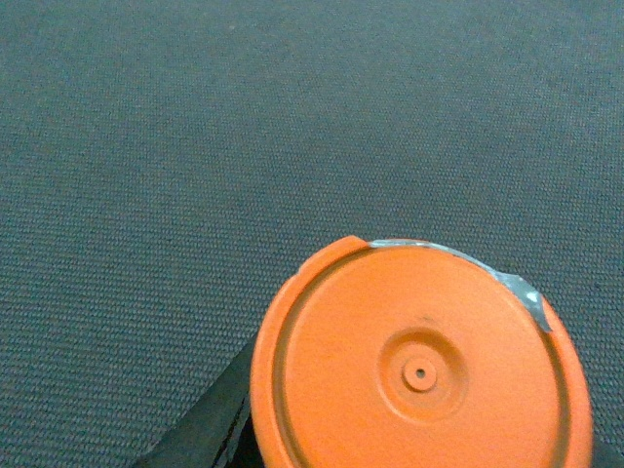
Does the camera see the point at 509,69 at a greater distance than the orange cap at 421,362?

yes

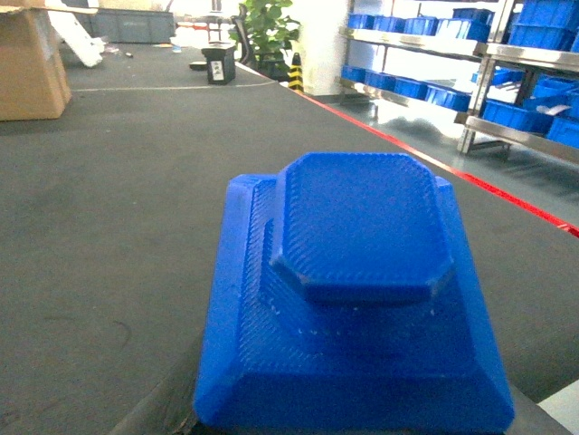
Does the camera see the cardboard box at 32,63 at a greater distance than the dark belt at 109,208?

yes

